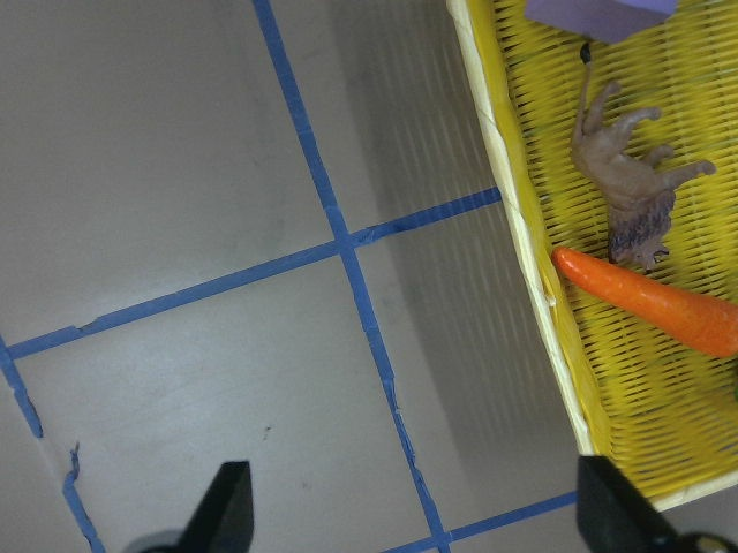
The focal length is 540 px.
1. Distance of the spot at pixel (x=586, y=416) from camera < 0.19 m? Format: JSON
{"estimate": false}
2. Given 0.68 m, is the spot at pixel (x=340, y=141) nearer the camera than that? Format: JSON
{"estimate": true}
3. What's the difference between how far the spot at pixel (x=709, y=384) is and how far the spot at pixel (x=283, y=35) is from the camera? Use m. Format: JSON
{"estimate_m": 0.052}
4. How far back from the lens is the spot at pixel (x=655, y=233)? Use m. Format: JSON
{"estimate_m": 0.323}
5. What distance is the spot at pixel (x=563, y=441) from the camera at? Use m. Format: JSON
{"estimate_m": 0.388}
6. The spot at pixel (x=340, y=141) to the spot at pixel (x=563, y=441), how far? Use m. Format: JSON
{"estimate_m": 0.264}
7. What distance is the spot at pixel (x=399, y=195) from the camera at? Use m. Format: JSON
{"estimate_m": 0.346}
